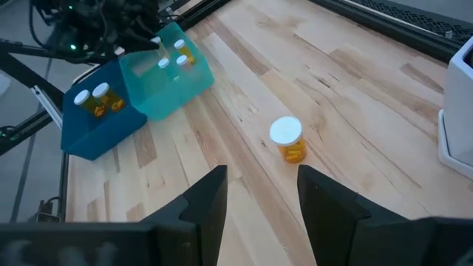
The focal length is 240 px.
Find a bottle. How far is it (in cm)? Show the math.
Location: (286, 126)
Edge pixels: (275, 142), (302, 137)
Span in pixels = sqrt((302 - 275)^2 + (142 - 137)^2) = 27 px
Physical span ≈ 3.7 cm
Distance from the camera = focal length * physical span / span in pixels = 240 * 3.7 / 27 = 32.9 cm
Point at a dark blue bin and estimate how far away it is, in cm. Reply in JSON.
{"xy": [92, 134], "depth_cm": 50.9}
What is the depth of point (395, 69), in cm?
40.1
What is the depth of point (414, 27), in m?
0.41
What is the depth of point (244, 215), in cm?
35.7
